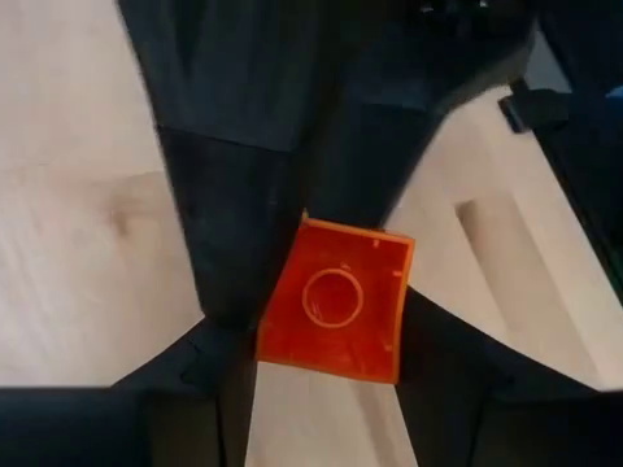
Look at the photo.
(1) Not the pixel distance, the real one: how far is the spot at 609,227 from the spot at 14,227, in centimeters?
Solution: 32.4 cm
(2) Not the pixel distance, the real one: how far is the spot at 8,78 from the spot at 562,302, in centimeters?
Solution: 29.2 cm
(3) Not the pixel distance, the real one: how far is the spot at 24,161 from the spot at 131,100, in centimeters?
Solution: 5.2 cm
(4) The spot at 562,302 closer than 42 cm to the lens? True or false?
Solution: true
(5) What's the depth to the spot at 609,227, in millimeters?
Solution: 277 mm
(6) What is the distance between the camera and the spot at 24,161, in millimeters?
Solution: 155 mm
